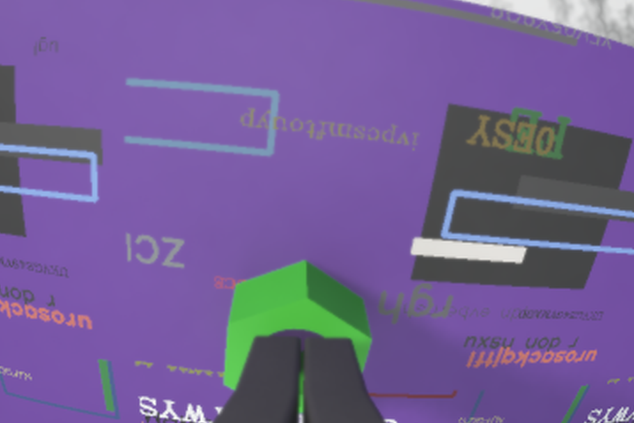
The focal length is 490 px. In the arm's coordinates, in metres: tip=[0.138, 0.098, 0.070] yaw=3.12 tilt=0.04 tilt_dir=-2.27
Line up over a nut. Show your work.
Nut: pixel (293, 307)
Spot straight below the gripper: (301, 308)
Offset right in the image ≈ -0.002 m
Offset up in the image ≈ 0.012 m
Image right, in the arm's axes = (cos(yaw), sin(yaw)) = (cos(3.12), sin(3.12)) = (-1.000, 0.022)
Image up, in the arm's axes = (-sin(yaw), cos(yaw)) = (-0.022, -1.000)
Move = offset right · image right + offset up · image up = -0.002 · (-1.000, 0.022) + 0.012 · (-0.022, -1.000) = (0.002, -0.012) m
Goal = tip + move = (0.138, 0.098) + (0.002, -0.012) = (0.140, 0.086) m
Length of the move = √(0.002² + (-0.012)²) = 0.012 m
Lined up already (within 0.02 m)? 0.012 < 0.02, so yes
